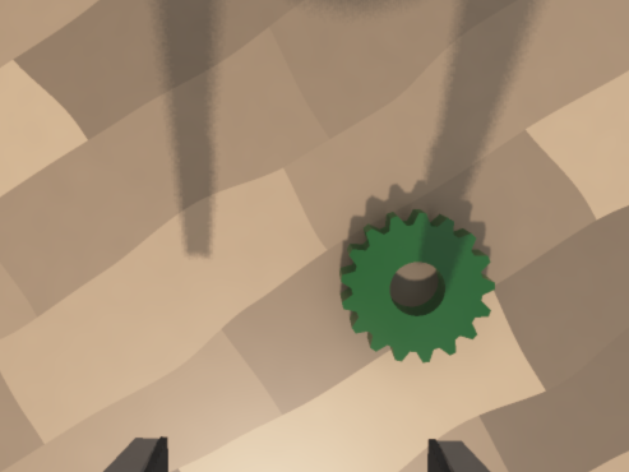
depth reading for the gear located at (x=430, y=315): 19 cm
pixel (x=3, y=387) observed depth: 20 cm
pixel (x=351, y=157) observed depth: 19 cm
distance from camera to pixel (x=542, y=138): 19 cm
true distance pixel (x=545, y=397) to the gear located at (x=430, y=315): 5 cm
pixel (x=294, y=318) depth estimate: 20 cm
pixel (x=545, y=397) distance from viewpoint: 21 cm
